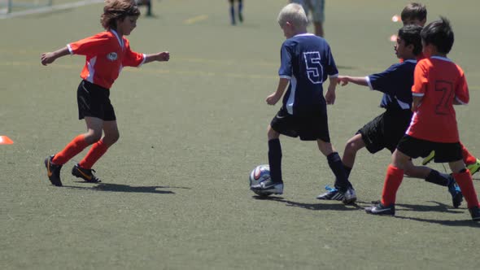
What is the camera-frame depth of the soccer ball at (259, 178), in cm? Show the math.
Edge pixels: (259, 164), (259, 195)
Real span across the view: about 28.6 cm
Span in the image = 195 - 164 = 31 px
Focal length: about 1650 px
Distance = focal length * real span / span in the image = 1650 * 28.6 / 31 = 1522.3 cm
